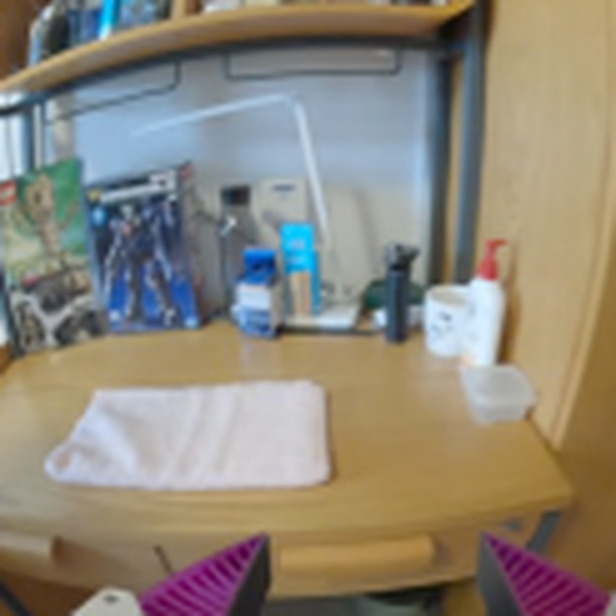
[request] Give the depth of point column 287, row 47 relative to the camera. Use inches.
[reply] 26.1 in.
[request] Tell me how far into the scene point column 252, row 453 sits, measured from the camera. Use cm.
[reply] 47.3 cm.
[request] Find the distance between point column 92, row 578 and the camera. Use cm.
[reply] 42.7 cm.
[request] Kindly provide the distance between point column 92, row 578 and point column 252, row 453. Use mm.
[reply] 283 mm.
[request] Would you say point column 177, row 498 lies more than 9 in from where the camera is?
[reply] Yes.
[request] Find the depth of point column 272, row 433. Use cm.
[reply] 50.1 cm.
